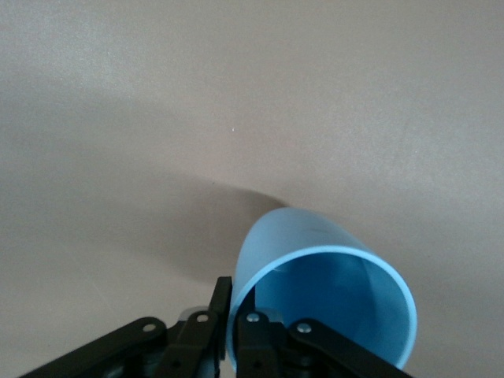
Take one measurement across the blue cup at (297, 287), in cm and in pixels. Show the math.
Physical span ≈ 7.3 cm
Endpoints: (233, 288), (407, 287)
Span in the image = sqrt((407 - 233)^2 + (288 - 287)^2) = 174 px
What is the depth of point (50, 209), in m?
0.224
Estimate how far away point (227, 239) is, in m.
0.233
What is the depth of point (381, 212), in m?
0.233
